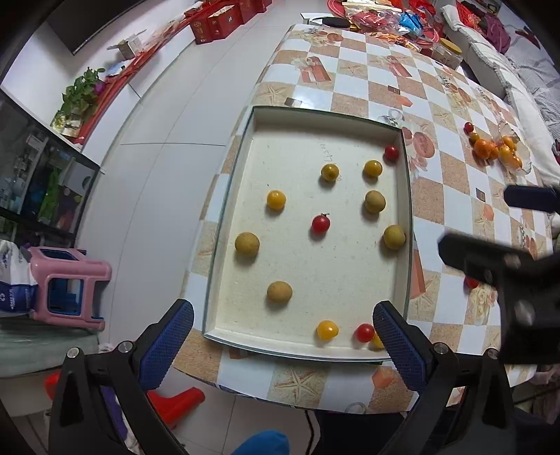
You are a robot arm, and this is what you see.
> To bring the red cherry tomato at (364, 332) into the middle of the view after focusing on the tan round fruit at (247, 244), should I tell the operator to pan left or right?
Right
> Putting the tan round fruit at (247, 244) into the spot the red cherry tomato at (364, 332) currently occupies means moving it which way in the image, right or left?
Right
